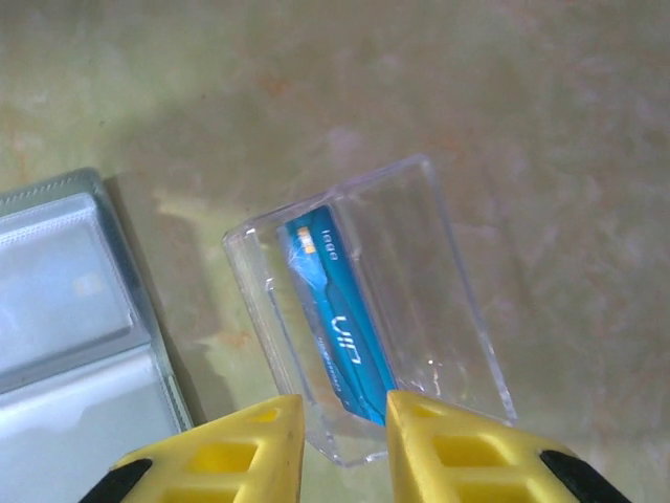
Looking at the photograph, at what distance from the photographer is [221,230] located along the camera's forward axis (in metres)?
0.194

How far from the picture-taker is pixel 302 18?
0.195 m

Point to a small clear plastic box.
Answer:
(440,272)

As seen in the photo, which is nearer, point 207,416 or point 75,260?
point 75,260

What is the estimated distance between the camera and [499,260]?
210mm

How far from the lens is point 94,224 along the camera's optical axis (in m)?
0.175

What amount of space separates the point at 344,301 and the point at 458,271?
3.13 inches

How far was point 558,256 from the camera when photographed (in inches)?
8.40

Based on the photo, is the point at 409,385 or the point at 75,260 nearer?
the point at 75,260

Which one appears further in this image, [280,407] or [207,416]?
[207,416]

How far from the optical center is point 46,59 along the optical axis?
18.3cm

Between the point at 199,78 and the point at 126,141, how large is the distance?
0.149ft

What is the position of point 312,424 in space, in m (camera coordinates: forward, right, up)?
(0.201, -0.013, -0.085)

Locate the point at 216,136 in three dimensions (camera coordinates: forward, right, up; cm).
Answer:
(19.2, -5.8, 5.5)

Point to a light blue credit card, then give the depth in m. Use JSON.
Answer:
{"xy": [340, 320], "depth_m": 0.157}

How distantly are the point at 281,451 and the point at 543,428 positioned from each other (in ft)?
0.658

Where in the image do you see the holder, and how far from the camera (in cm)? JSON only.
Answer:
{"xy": [73, 304], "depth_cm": 17.5}

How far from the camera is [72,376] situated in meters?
0.179

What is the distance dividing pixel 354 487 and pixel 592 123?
226 millimetres

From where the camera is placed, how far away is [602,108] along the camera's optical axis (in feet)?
0.701
